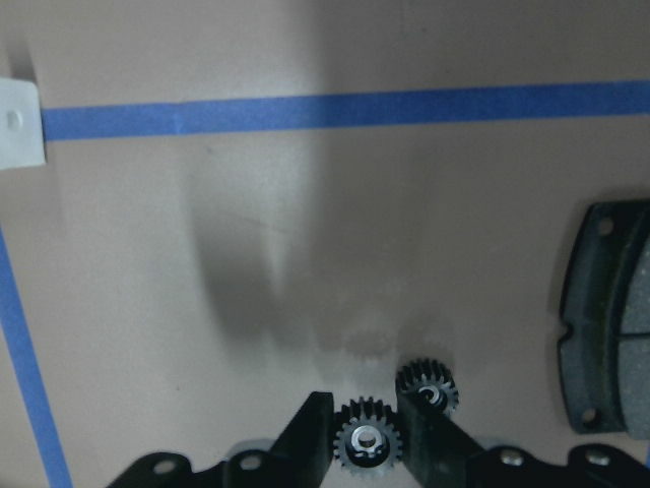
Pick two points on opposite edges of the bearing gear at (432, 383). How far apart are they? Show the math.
Physical size ~ 2.2 cm
Edge pixels: (402, 368), (458, 396)
Size in the image = sqrt((458 - 402)**2 + (396 - 368)**2) = 63 px
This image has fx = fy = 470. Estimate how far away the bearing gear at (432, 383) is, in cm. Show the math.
Distance from the camera = focal length * physical size / size in the image = 470 * 2.2 / 63 = 16.4 cm
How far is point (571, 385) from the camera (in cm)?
16.9
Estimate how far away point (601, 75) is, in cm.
14.1
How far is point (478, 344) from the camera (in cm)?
17.0
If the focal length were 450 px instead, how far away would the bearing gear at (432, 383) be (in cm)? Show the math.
Distance from the camera = focal length * physical size / size in the image = 450 * 2.2 / 63 = 15.7 cm
